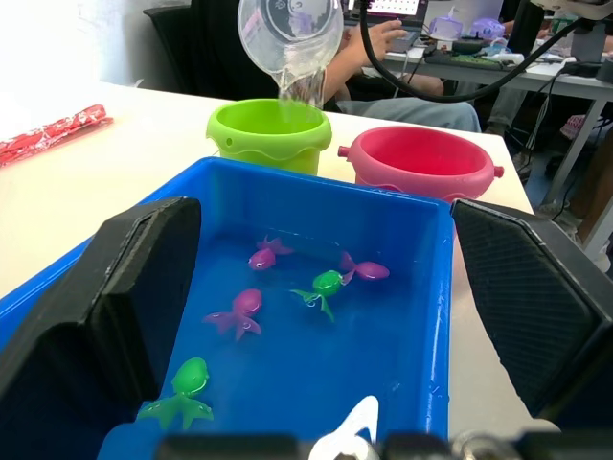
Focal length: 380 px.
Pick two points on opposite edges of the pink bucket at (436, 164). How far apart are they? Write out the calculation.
Real span: about 11.7 cm
Endpoints: (350, 147), (497, 177)
Apparent span = sqrt((497 - 350)^2 + (177 - 147)^2) = 150 px
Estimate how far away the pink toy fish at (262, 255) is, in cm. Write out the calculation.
Real span: about 3.2 cm
Endpoints: (249, 264), (281, 243)
Apparent span = sqrt((281 - 249)^2 + (264 - 243)^2) = 38 px
Distance = focal length * real span / apparent span = 380 * 3.2 / 38 = 32.0 cm
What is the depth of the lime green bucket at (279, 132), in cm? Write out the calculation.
Real span: about 10.9 cm
Endpoints: (209, 119), (330, 143)
Apparent span = sqrt((330 - 209)^2 + (143 - 119)^2) = 123 px
Distance = focal length * real span / apparent span = 380 * 10.9 / 123 = 33.7 cm
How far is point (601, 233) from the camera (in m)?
1.140
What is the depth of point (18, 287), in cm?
17.8
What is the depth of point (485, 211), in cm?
8.4
